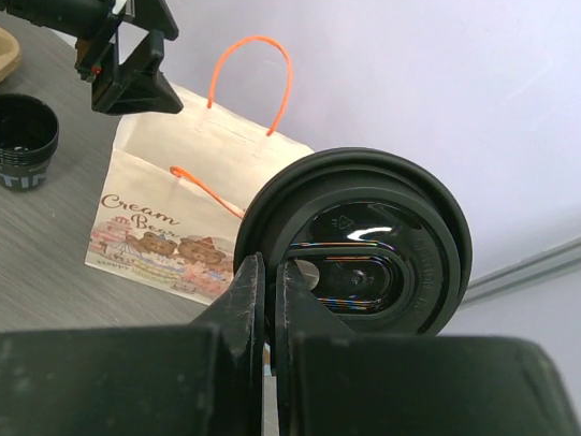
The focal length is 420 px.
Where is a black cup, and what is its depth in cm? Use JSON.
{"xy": [16, 126], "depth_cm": 55.3}
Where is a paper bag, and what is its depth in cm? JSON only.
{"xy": [200, 146], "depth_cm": 48.5}
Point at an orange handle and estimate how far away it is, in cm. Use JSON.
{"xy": [250, 39], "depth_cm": 62.3}
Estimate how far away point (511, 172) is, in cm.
58.5
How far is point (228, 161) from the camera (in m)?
0.506
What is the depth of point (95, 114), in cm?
70.1
